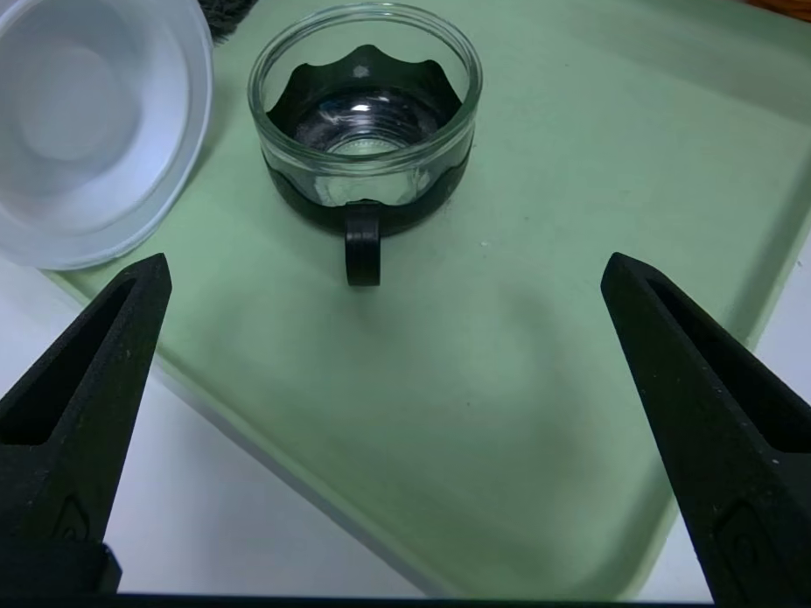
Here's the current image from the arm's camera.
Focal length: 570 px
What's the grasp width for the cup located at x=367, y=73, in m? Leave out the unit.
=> 0.081
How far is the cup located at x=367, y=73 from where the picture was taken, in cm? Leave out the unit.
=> 21.9
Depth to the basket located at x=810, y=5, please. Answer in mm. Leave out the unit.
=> 227
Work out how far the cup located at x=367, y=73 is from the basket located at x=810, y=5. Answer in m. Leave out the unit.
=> 0.182
